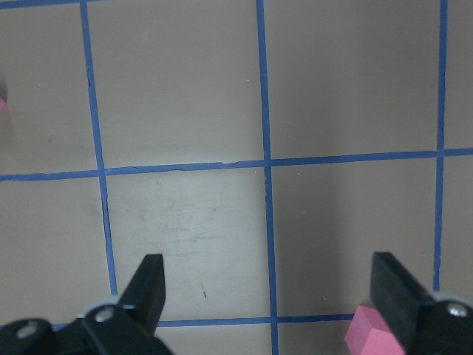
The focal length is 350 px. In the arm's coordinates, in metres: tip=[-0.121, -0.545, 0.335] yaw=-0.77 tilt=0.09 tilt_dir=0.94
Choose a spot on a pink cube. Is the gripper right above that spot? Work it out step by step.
Pink cube: at (370, 336)
Where the gripper would land: (259, 176)
Error right in the picture: about 0.142 m
Error up in the picture: about -0.205 m
Picture right, in the arm's axes = (cos(yaw), sin(yaw)) = (cos(-0.77), sin(-0.77)) = (0.718, -0.696)
Picture up, in the arm's axes = (-sin(yaw), cos(yaw)) = (0.696, 0.718)
Move = error right * picture right + error up * picture up = 0.142 * (0.718, -0.696) + (-0.205) * (0.696, 0.718) = (-0.041, -0.246) m
Goal = tip + move = (-0.121, -0.545) + (-0.041, -0.246) = (-0.162, -0.791) m
Length of the move = sqrt((-0.041)^2 + (-0.246)^2) = 0.249 m
Lined up (within 0.02 m)? 0.249 >= 0.02, so no
